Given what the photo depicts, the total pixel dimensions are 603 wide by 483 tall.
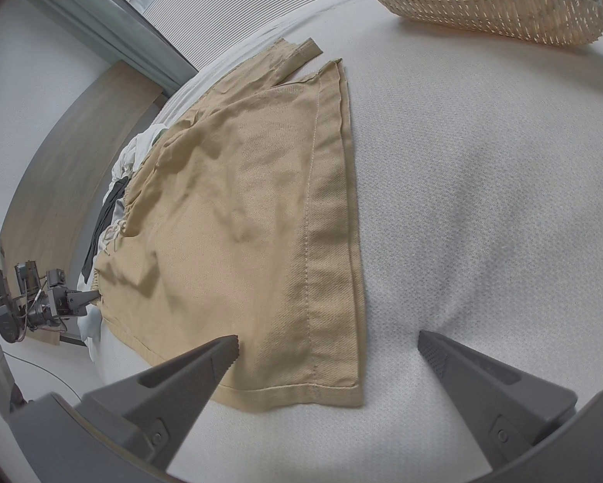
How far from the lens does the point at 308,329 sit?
0.084m

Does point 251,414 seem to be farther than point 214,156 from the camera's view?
No

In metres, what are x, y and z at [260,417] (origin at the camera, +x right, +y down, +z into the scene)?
(-0.023, 0.089, 0.082)

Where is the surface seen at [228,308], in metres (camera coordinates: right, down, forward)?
(-0.045, 0.040, 0.117)

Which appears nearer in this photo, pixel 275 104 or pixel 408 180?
pixel 408 180

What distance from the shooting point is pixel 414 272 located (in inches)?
2.65

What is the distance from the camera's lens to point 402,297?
0.220 feet

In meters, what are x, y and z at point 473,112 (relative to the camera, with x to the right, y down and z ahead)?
(0.082, -0.064, 0.065)

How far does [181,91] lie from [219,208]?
3.443 ft

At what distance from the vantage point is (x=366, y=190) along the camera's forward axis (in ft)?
0.291

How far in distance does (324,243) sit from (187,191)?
183 millimetres

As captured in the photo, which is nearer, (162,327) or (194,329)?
(194,329)

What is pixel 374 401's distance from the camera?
60 mm

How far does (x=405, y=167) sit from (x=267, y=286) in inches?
3.51

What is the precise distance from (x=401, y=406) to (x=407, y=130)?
0.121m

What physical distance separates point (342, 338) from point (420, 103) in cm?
12.3

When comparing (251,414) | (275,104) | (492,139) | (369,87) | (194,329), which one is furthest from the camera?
(275,104)

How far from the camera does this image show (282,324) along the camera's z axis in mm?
91

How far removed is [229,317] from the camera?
0.115m

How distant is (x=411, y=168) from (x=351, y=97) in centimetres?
7.5

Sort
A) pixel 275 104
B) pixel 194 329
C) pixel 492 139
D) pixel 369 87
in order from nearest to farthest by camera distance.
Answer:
1. pixel 492 139
2. pixel 369 87
3. pixel 194 329
4. pixel 275 104

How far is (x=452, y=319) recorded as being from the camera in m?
0.055

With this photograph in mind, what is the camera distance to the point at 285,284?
0.095m
